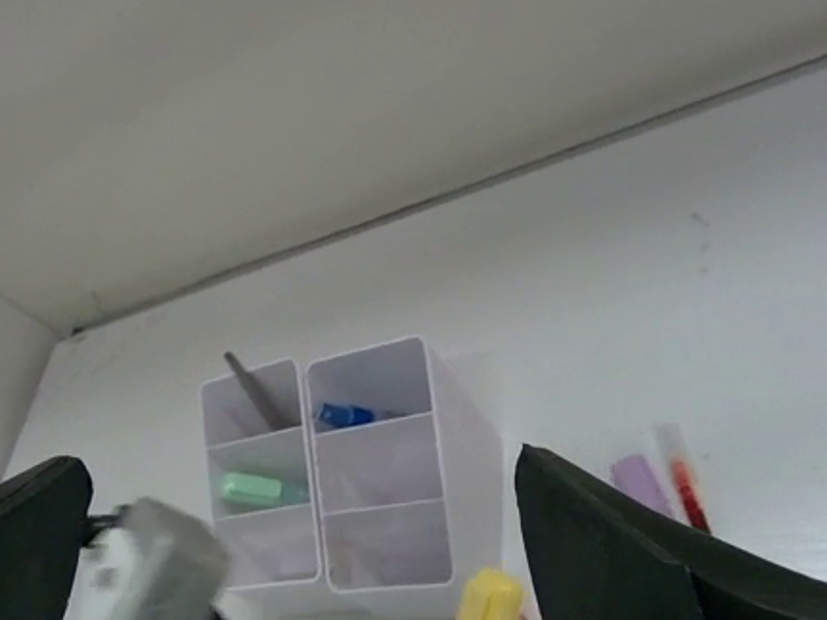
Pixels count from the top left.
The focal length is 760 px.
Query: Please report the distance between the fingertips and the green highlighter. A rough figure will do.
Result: About 44 centimeters
